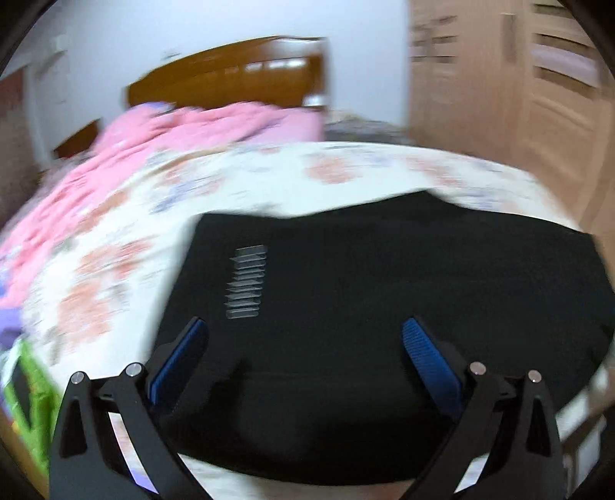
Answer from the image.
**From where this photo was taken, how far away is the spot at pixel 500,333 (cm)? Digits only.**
14.3

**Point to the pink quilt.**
154,142

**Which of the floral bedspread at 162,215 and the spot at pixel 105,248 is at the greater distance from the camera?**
floral bedspread at 162,215

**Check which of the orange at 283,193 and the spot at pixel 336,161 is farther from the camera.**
not found

